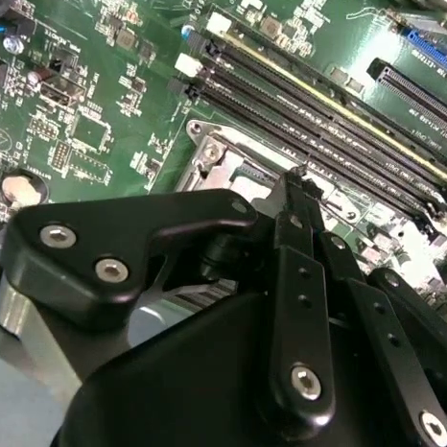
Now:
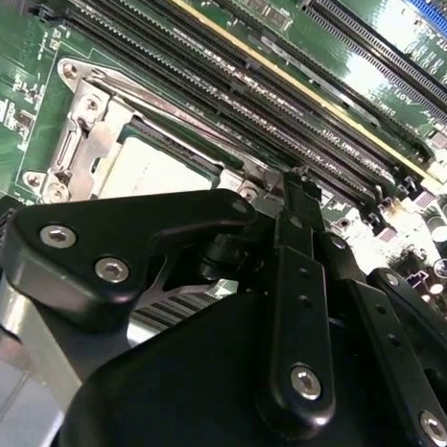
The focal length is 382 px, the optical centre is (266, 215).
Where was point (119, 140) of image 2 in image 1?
[230, 179]
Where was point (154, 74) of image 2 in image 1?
[261, 128]
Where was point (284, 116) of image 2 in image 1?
[357, 154]
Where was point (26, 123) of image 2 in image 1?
[154, 168]
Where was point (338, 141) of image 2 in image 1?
[397, 170]
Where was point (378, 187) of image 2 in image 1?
[429, 204]
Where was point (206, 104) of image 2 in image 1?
[300, 148]
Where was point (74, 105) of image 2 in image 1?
[197, 153]
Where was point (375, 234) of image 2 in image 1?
[431, 241]
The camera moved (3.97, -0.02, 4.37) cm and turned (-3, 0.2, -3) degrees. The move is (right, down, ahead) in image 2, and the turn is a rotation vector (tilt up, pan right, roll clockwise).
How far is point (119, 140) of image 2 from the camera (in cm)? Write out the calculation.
Match in image 1: (230, 179)
Lens distortion: small
With the camera's turn undone = (230, 179) rotated by (3, -0.2, 3) degrees = (231, 157)
Parallax in x = 231 - 119 = 112 px
Pixels from centre = 231 - 266 = -35 px
Depth = (focal length * move right - pixels from centre * move ahead) / parallax = (382 * 3.97 - (-35) * 4.37) / 112 = (1516.54 - (-152.95)) / 112 = 1669.49 / 112 = 14.9 cm
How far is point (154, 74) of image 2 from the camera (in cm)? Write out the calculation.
Match in image 1: (261, 128)
Lens distortion: small
With the camera's turn undone = (261, 128) rotated by (3, -0.2, 3) degrees = (265, 107)
Parallax in x = 265 - 154 = 111 px
Pixels from centre = 265 - 266 = -1 px
Depth = (focal length * move right - pixels from centre * move ahead) / parallax = (382 * 3.97 - (-1) * 4.37) / 111 = (1516.54 - (-4.37)) / 111 = 1520.91 / 111 = 13.7 cm
